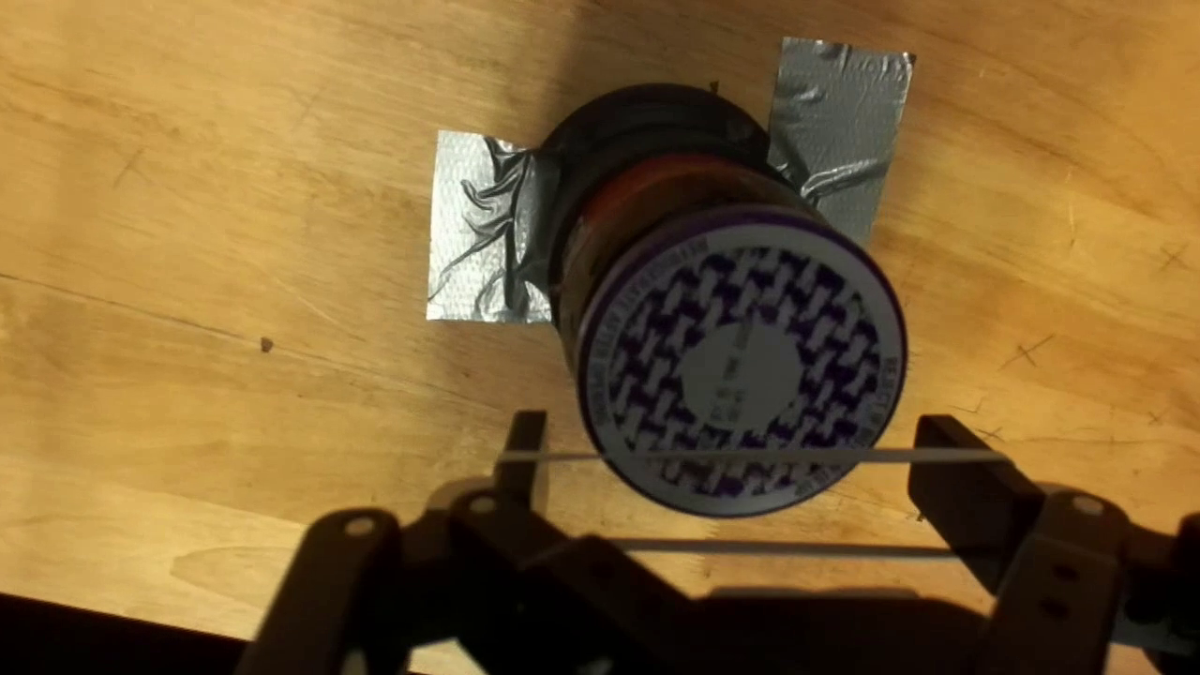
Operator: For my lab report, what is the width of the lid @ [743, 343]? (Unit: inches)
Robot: About 2.6 in.
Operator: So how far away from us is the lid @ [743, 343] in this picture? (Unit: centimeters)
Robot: About 13.8 cm.
